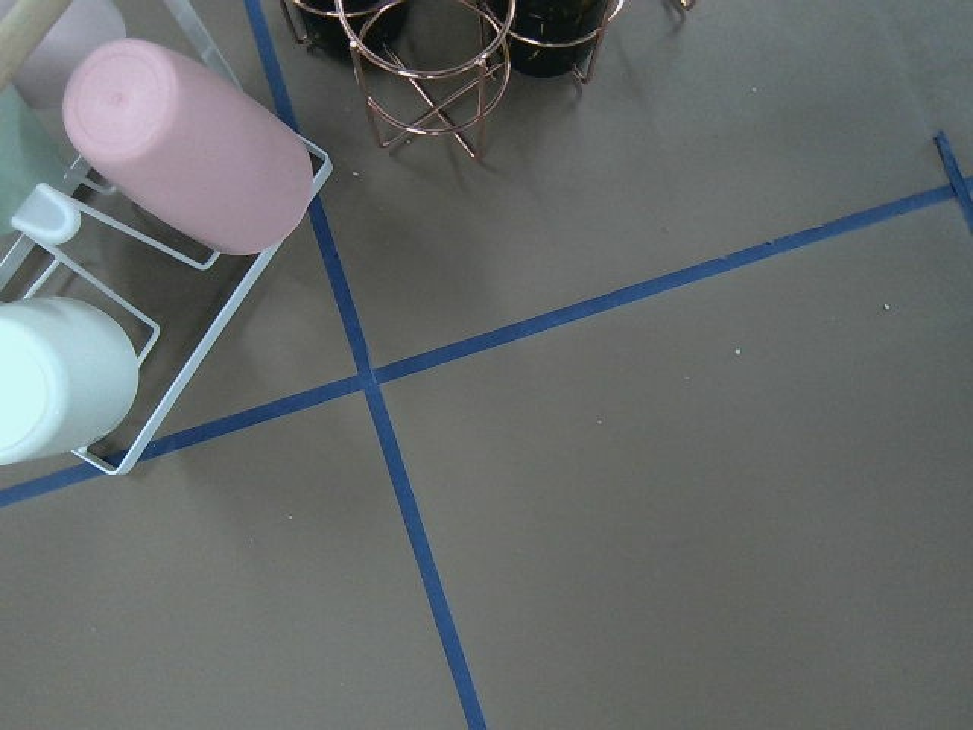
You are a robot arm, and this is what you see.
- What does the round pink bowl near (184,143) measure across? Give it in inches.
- approx. 2.6 inches
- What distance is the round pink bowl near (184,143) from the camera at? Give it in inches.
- approx. 11.3 inches
